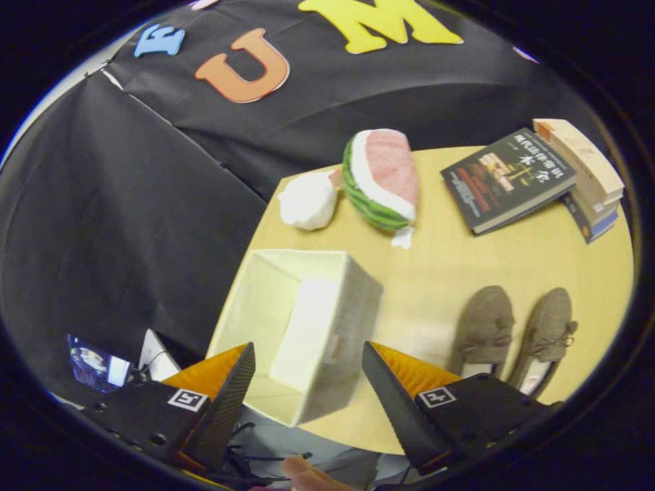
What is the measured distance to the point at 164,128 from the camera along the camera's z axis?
619 millimetres

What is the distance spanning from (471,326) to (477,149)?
0.514 metres

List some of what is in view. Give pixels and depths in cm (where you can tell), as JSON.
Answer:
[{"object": "wooden table", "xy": [445, 266], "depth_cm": 33.8}, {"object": "dark book", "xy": [507, 179]}, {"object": "small screen", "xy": [97, 363]}, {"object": "watermelon-slice plush", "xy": [383, 179], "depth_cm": 36.1}, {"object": "cream fabric storage box", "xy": [308, 327], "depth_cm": 38.0}]

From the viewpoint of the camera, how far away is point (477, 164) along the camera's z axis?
0.328 meters

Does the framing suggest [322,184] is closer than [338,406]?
No

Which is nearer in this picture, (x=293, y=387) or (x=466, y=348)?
(x=466, y=348)

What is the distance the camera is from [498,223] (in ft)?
0.957

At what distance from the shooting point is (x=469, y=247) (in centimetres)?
32.9

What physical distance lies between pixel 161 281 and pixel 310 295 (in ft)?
2.713

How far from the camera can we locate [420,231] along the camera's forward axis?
39.9cm

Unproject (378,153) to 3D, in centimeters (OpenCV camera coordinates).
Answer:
(10.1, -20.6, 38.6)

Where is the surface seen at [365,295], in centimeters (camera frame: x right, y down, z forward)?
(5.2, 7.8, 29.1)

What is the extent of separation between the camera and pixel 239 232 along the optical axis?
1.047m

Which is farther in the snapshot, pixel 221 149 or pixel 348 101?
pixel 221 149

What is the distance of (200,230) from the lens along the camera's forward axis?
2.940ft

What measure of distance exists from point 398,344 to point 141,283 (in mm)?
1044

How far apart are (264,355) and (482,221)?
0.475 metres

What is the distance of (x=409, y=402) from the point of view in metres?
0.065
